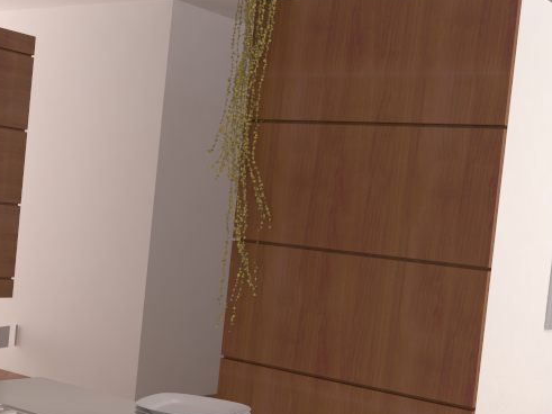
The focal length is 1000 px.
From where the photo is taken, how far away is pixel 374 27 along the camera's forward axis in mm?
3123

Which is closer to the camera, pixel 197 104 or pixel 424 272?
pixel 424 272

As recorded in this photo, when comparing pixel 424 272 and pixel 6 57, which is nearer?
pixel 424 272

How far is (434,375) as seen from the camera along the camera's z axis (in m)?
2.93

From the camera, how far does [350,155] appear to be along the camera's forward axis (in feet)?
10.3

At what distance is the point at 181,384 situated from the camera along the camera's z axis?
618 centimetres

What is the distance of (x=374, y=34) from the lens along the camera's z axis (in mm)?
3120

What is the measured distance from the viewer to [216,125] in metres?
6.28

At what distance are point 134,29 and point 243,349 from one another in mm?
3186

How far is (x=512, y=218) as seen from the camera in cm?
298

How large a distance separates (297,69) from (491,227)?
837 mm

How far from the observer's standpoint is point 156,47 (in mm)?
5893

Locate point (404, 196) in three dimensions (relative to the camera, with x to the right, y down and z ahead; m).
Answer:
(0.38, -0.03, 3.03)

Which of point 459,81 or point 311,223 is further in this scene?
point 311,223

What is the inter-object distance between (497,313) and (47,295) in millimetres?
3949

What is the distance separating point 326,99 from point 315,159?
19 cm

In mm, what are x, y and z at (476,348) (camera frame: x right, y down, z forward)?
(564, 401, 2871)

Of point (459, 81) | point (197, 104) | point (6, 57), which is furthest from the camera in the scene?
point (197, 104)

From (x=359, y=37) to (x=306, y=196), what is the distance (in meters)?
0.52

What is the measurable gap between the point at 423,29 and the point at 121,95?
10.8 feet

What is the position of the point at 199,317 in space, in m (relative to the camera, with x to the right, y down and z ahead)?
(-0.48, 0.70, 6.28)

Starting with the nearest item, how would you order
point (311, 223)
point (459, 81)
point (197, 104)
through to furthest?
point (459, 81)
point (311, 223)
point (197, 104)

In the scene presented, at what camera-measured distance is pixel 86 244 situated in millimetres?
6121
